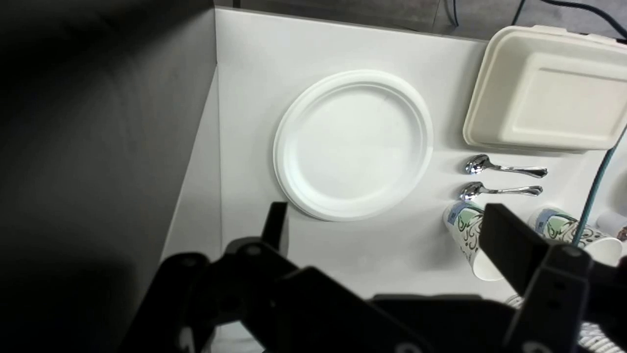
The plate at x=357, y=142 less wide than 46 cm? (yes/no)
yes
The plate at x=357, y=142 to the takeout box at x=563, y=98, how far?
~25.8 cm
